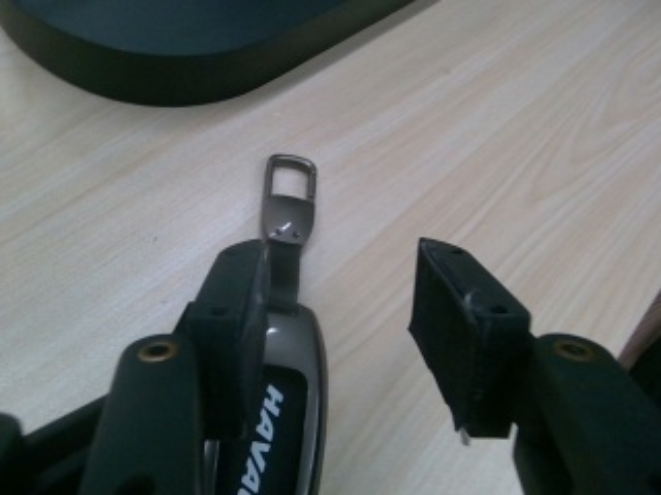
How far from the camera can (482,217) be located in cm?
21.1

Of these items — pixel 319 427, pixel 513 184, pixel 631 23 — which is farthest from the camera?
pixel 631 23

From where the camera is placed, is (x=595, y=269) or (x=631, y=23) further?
(x=631, y=23)

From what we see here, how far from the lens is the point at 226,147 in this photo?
0.19 meters

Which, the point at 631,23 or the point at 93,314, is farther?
the point at 631,23

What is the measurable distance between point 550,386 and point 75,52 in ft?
0.60

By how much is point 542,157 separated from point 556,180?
0.01m

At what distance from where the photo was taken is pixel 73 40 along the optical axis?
153 millimetres

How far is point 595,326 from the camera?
8.06 inches

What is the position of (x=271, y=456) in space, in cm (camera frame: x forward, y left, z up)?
(13.5, 1.8, -6.4)

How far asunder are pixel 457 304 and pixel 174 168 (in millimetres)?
134

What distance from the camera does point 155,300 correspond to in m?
0.15

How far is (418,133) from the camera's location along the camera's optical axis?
220mm

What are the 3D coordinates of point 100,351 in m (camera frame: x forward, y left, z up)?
(0.144, 0.077, -0.035)

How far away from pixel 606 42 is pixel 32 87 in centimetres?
32.5

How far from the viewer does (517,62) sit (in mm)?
261

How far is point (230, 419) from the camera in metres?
0.07

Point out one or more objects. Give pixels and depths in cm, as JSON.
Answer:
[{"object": "dark car key fob", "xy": [288, 399], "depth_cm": 14.0}, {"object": "metal clasp", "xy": [288, 190], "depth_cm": 18.7}]
